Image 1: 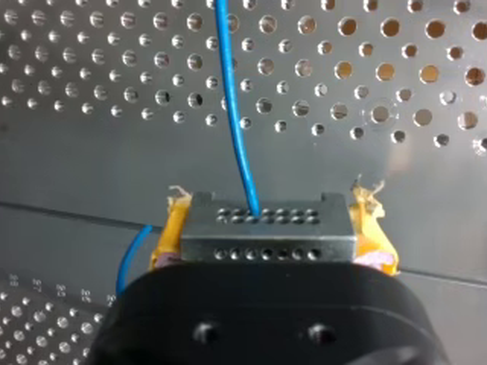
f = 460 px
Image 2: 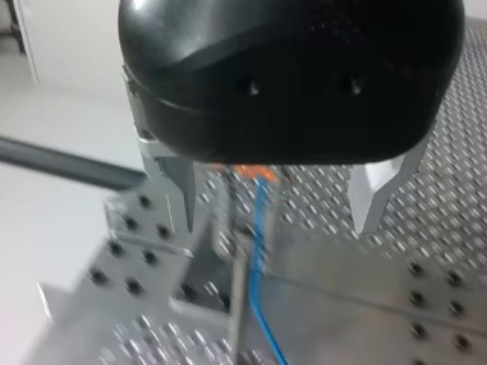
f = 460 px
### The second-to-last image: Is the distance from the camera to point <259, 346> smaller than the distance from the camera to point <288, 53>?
Yes.

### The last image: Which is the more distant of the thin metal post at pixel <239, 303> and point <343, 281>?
I think point <343, 281>.

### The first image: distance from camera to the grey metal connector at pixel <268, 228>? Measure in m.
Depth: 0.109 m.

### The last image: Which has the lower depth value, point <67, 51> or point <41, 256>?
Point <41, 256> is nearer.

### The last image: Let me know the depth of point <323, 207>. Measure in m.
The depth is 0.439 m.

